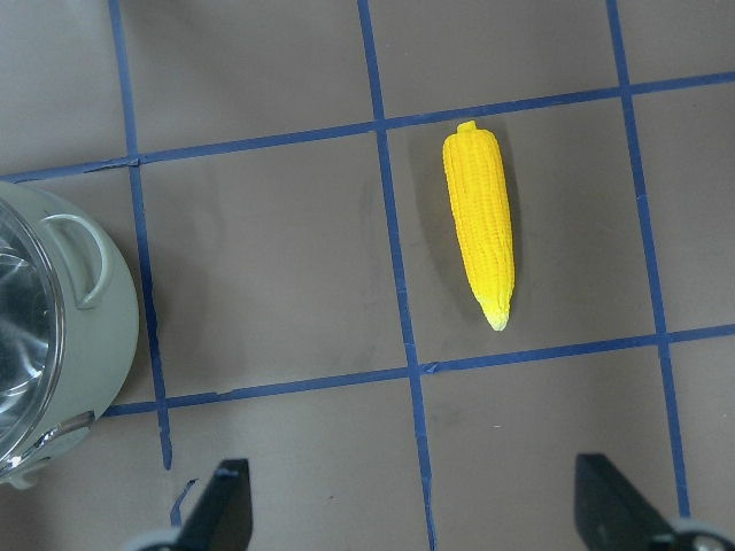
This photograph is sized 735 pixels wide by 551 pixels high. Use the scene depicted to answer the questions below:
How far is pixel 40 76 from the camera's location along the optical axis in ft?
1.706

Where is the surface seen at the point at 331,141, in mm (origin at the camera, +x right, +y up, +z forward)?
(-36, 130, 511)

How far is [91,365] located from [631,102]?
0.529 m

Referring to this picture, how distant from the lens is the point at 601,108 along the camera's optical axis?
50.5 cm

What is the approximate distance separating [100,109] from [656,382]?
59.4 cm

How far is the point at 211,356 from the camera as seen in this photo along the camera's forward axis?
0.512 metres

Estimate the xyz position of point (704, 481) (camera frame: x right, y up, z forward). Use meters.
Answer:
(0.315, -0.192, 0.499)

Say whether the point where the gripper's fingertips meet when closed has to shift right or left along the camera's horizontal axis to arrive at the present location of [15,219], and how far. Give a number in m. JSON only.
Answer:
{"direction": "left", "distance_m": 0.265}

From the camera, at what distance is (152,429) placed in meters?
0.513

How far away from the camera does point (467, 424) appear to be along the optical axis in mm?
505

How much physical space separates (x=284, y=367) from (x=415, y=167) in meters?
0.229

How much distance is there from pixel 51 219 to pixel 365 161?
269 mm

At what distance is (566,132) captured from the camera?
506 millimetres

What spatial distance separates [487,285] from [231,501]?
1.221 ft

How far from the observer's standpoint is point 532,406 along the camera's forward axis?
504 mm

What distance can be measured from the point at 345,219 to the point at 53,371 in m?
0.270

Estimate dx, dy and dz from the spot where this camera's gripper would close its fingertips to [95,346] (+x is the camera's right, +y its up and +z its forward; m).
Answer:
(-0.227, 0.004, 0.258)

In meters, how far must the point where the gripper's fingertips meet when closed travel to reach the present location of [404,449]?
0.362

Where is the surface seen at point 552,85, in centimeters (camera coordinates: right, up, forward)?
(17.5, 18.3, 50.6)

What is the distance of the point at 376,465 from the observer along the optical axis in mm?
507

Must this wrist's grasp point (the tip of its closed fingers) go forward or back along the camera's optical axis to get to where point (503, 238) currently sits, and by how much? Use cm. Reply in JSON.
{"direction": "forward", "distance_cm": 30.5}

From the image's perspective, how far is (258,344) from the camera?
1.678ft
